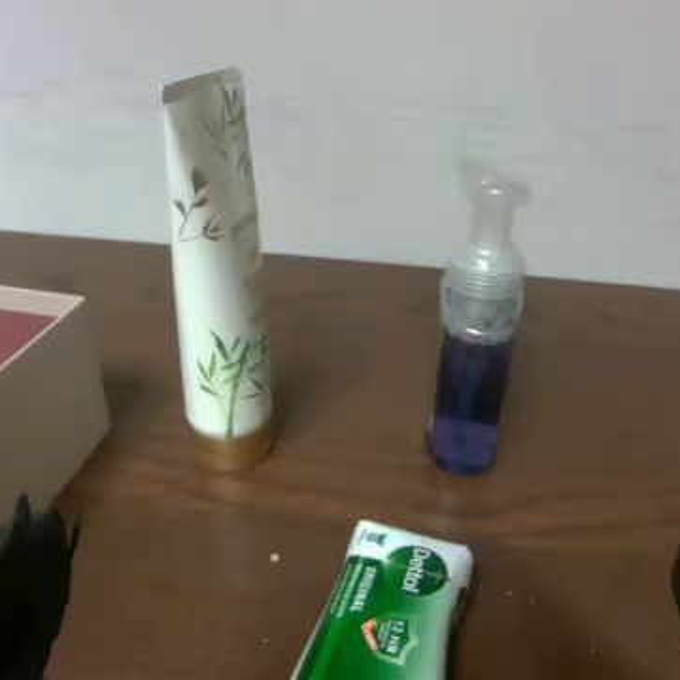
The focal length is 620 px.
Query: Must the jaws be moved left so they line up with the bottle seen at (482, 274)?
Result: No.
Query: What's the range from the camera to the green packet? Roughly is fine.
Result: The green packet sits about 24 cm away.
Query: How far is the bottle seen at (482, 274) in front of your fingers, counting only the gripper's forward direction? Roughly is fine.
Result: Roughly 23 cm ahead of the tips.
Query: vertical gripper-frame offset to the green packet? Roughly is fine.
Result: About 13 cm down.
